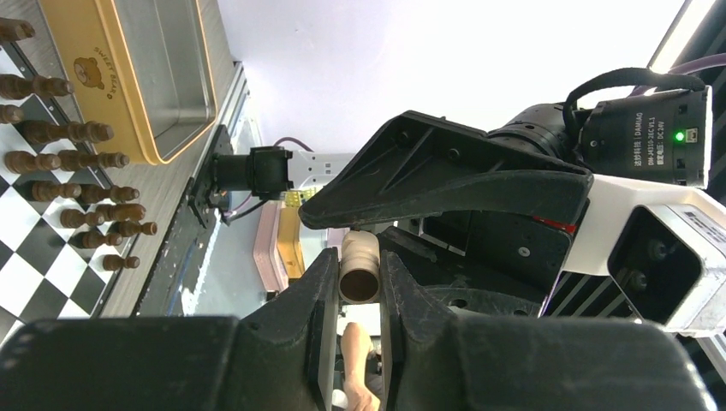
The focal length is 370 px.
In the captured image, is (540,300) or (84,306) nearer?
(540,300)

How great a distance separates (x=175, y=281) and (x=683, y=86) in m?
0.55

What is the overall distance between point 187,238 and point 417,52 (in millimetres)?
601

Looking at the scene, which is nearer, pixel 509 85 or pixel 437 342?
pixel 437 342

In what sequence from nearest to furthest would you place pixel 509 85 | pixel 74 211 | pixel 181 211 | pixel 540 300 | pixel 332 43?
pixel 540 300, pixel 74 211, pixel 181 211, pixel 332 43, pixel 509 85

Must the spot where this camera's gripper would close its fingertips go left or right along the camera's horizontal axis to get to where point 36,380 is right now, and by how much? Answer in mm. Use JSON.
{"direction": "left", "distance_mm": 24}

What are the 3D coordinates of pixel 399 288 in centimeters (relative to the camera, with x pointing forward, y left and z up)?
(9.6, -0.9, -2.1)

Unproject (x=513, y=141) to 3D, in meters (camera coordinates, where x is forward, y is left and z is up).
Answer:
(0.216, -0.088, 0.038)

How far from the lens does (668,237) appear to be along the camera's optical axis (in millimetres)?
145

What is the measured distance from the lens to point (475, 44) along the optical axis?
2.627 feet

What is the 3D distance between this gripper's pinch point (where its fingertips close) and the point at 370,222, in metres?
0.02

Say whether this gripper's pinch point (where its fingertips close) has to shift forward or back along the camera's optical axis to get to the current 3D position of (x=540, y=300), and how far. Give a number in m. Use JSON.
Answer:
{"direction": "forward", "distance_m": 0.040}

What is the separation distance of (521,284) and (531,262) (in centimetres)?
1.5

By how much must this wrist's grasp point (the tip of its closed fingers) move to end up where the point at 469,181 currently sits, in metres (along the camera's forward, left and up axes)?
(0.012, -0.050, 0.029)

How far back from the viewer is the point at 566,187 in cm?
15.2

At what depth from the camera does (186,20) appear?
45.5 centimetres

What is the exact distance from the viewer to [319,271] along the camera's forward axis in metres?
0.11

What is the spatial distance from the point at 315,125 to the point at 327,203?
804 millimetres

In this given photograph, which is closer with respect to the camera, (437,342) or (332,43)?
(437,342)

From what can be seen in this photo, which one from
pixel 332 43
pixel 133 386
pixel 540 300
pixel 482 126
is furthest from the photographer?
pixel 482 126

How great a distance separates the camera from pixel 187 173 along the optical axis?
545 mm

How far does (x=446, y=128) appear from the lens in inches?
7.28

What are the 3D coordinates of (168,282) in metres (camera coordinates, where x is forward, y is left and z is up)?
(0.481, 0.255, -0.100)

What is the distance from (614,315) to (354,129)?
2.54 m

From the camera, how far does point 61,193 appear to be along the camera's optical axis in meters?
0.27

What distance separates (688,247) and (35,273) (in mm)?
380

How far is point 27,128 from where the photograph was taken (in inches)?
10.12
